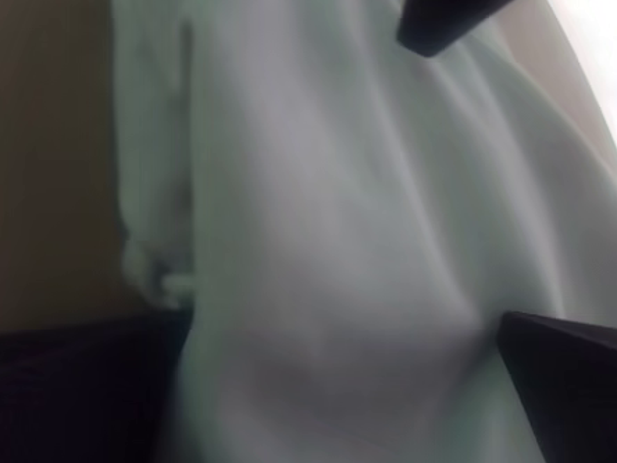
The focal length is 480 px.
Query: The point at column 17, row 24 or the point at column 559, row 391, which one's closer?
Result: the point at column 559, row 391
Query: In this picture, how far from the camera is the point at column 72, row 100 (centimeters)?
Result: 10.6 cm
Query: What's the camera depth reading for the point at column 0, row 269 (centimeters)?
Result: 8.8 cm
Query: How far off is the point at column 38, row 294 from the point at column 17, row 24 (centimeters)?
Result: 6.9 cm
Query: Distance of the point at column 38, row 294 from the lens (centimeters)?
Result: 9.3 cm
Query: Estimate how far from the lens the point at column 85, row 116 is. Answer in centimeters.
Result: 10.7 cm
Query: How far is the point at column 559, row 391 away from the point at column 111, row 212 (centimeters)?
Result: 10.0 cm
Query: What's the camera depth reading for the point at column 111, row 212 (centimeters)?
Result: 10.3 cm
